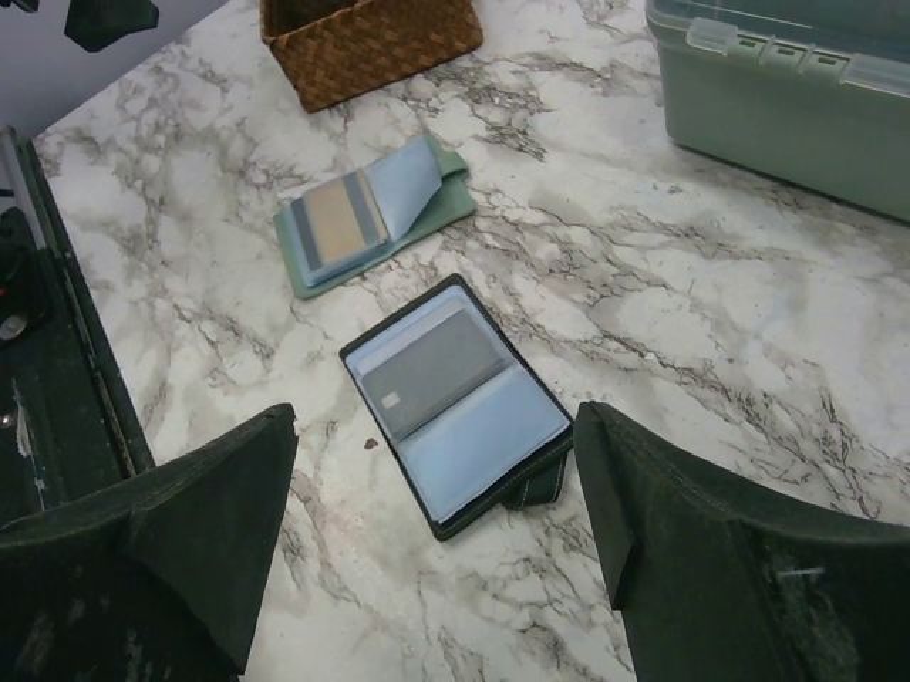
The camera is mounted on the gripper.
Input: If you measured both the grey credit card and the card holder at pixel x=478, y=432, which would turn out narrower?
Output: The grey credit card.
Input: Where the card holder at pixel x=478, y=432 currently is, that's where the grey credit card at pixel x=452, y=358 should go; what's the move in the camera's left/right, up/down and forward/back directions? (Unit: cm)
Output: Right 1.6 cm, down 4.4 cm and back 3.0 cm.
